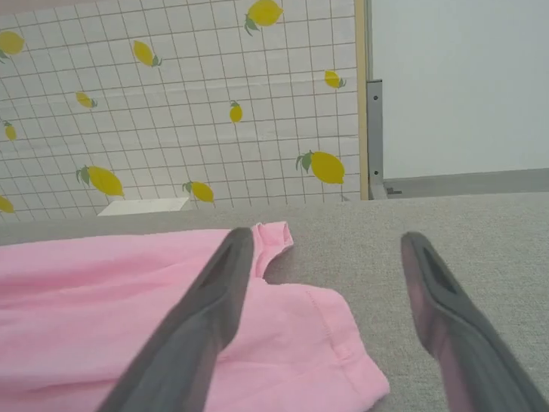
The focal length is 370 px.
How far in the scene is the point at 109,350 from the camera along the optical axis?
233 millimetres

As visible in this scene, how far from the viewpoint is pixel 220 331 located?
0.084m

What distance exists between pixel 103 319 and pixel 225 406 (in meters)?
0.104

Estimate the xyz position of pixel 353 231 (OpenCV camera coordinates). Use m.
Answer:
(0.077, 0.025, 0.350)

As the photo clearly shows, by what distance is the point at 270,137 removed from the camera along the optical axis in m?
0.892

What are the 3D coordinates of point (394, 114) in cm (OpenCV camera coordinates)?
(32.8, -24.8, 97.9)

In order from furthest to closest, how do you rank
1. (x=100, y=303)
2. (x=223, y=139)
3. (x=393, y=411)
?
(x=223, y=139)
(x=100, y=303)
(x=393, y=411)

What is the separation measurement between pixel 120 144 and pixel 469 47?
35.38 inches

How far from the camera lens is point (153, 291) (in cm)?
27.6

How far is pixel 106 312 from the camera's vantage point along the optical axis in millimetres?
261

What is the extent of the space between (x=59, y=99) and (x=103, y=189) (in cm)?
24.1

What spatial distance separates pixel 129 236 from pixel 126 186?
2.487ft

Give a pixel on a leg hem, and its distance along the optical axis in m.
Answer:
(345, 337), 0.235 m

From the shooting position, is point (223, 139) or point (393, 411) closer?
point (393, 411)

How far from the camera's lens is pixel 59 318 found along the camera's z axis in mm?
261

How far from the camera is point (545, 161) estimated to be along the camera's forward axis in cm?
97.2

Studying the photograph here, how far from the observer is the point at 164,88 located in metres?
0.877

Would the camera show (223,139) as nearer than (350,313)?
No
